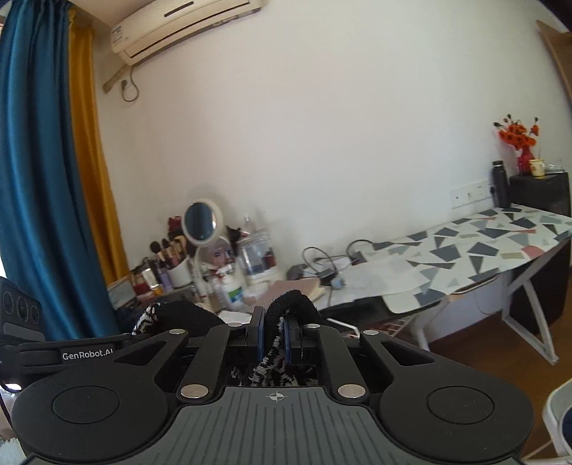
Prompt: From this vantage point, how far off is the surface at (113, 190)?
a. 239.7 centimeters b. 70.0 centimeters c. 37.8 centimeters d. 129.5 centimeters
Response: d.

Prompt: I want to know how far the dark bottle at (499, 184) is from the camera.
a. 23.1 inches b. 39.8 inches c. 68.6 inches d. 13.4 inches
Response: b.

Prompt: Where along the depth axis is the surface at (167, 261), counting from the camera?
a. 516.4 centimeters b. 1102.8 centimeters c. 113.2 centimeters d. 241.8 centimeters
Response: c.

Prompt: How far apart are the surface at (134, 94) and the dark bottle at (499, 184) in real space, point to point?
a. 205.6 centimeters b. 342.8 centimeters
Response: a.

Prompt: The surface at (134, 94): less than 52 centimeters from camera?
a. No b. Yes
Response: a.

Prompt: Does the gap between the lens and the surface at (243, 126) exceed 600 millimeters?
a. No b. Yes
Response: b.

